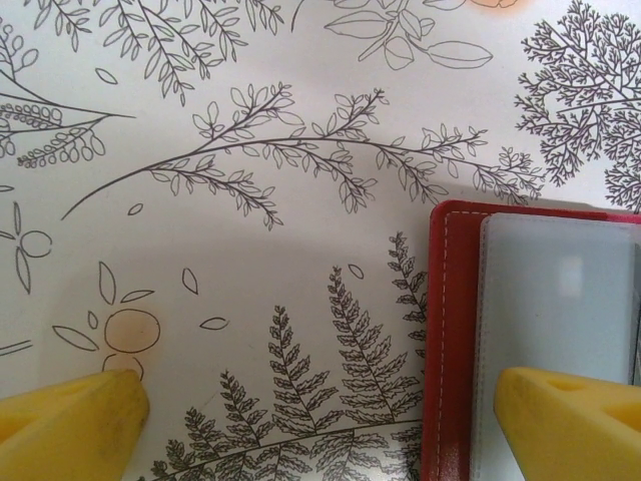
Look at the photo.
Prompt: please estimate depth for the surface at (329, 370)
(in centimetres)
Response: About 10.3 centimetres from the camera.

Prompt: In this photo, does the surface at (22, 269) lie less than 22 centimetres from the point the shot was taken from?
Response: yep

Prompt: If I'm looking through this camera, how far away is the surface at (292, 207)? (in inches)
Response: Approximately 4.1 inches.

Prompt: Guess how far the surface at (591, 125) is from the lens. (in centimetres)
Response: The depth is 12.1 centimetres.

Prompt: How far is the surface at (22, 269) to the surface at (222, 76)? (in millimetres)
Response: My estimate is 68 millimetres.

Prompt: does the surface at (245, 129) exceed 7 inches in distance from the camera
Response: nope

